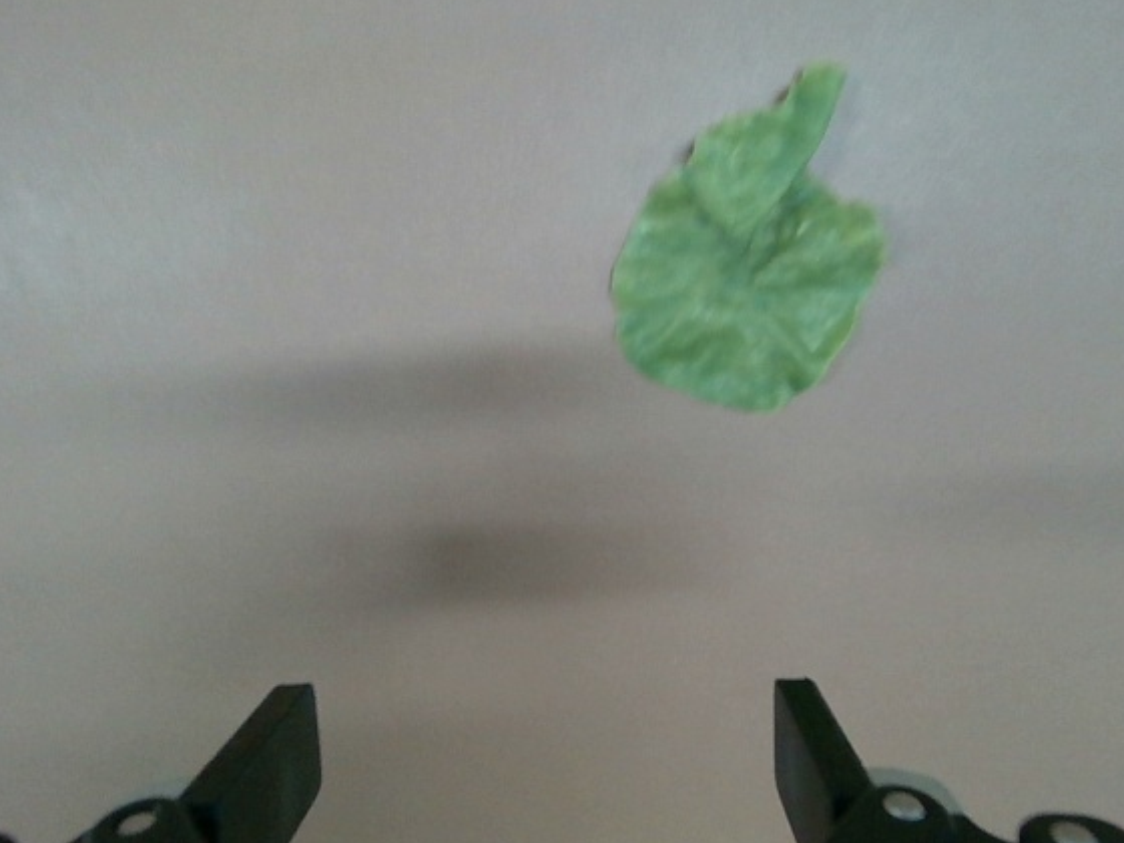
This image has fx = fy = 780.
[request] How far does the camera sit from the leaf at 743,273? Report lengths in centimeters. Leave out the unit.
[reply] 32.8
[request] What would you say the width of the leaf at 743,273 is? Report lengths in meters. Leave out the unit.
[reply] 0.099
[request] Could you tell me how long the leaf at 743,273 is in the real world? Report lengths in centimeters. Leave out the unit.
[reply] 14.1
